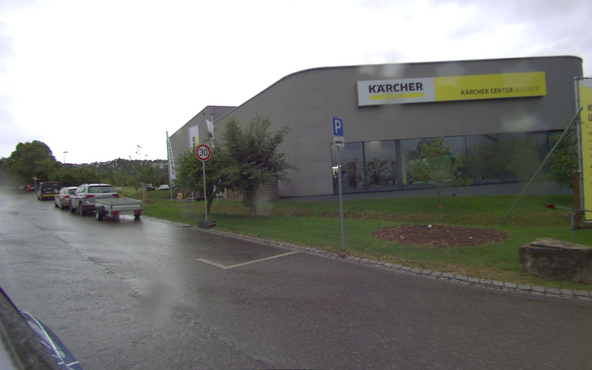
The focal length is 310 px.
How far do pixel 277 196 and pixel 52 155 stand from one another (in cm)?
8108

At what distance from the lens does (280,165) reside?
13505 millimetres

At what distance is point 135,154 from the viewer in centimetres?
1980

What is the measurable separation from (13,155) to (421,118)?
89.6 metres

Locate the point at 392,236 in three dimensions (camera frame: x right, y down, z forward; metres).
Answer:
(2.76, 1.40, 8.38)

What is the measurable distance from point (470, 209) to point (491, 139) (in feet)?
59.8

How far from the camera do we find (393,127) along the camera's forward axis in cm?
1915

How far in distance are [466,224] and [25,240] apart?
14.1 m

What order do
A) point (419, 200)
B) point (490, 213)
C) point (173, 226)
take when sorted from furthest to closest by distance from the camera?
point (419, 200) → point (490, 213) → point (173, 226)

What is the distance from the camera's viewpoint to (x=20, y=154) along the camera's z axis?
230 feet

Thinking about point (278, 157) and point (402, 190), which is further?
point (402, 190)

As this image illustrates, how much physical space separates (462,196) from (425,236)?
1201 cm

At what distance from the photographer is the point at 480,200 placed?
16.5m

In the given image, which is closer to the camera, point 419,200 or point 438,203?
point 438,203

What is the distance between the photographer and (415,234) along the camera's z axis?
868 centimetres

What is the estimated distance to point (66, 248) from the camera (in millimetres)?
7871

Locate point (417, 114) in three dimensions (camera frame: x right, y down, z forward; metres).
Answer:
(7.83, -4.20, 19.19)

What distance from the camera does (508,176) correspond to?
22810mm

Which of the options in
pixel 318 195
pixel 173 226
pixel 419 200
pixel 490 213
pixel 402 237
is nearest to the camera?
pixel 402 237

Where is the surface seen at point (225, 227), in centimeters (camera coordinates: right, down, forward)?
(-232, 149, 1092)

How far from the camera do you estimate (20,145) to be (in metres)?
71.1

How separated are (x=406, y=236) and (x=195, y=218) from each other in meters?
9.25

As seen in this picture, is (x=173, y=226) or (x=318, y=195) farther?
(x=318, y=195)
